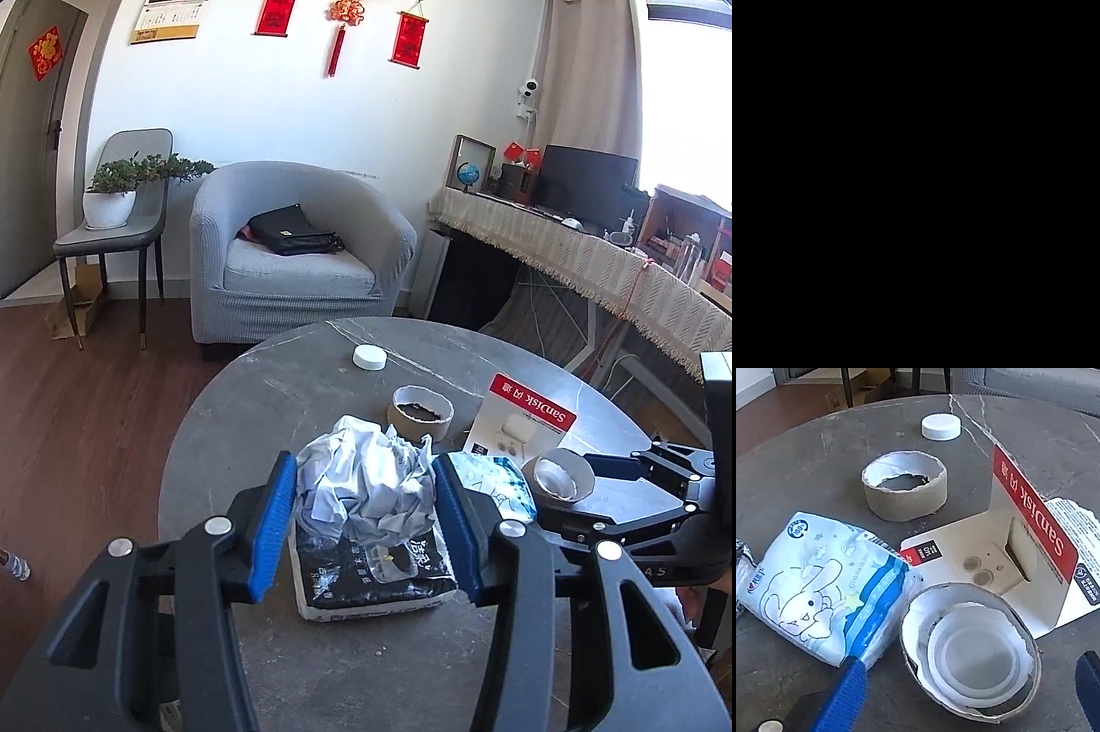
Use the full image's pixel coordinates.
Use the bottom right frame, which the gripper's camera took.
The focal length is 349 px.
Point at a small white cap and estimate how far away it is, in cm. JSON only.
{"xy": [941, 427], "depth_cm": 25.0}
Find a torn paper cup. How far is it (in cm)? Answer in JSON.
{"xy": [971, 653], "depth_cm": 12.7}
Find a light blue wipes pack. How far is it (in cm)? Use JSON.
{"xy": [829, 588], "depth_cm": 13.5}
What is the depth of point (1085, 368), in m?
0.908
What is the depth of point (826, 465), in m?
0.231
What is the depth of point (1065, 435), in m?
0.270
